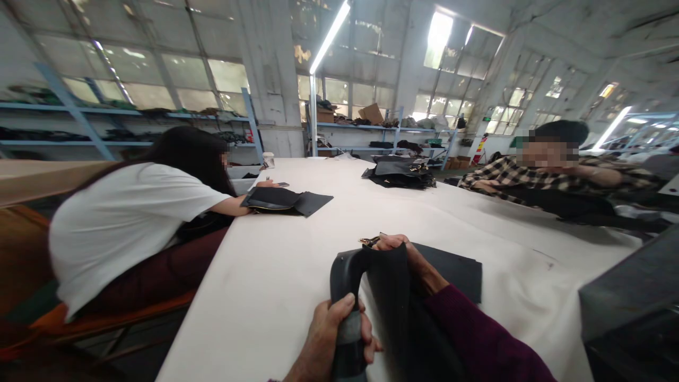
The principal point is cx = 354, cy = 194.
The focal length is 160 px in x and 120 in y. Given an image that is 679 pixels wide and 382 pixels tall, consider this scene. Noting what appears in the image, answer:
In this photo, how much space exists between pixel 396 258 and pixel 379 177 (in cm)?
95.6

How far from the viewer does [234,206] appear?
0.604m

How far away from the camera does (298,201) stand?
0.663 meters

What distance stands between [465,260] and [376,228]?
0.255 meters

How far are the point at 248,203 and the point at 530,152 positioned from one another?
4.531 ft

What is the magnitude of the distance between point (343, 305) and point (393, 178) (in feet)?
3.390

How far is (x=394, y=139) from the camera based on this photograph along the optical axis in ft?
12.300

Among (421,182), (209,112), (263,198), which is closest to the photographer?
(263,198)

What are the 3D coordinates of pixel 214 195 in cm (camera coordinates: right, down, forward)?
(-48.8, 0.5, 57.4)

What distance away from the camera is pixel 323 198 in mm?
801

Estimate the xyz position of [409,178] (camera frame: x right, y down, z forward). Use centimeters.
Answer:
(37.9, -14.2, 112.3)

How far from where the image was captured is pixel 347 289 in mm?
228

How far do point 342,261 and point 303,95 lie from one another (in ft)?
13.960

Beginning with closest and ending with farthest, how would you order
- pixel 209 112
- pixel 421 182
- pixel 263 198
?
pixel 263 198 < pixel 421 182 < pixel 209 112

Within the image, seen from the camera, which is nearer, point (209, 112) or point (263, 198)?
point (263, 198)

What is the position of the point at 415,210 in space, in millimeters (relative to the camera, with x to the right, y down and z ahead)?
(262, 92, 708)

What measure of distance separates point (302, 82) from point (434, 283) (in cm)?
436.6

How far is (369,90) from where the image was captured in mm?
3592

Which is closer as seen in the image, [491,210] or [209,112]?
[491,210]

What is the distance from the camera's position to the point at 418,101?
4.200 metres

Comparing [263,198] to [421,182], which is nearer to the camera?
[263,198]

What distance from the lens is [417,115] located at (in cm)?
412.1

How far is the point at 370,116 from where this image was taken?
3.307m
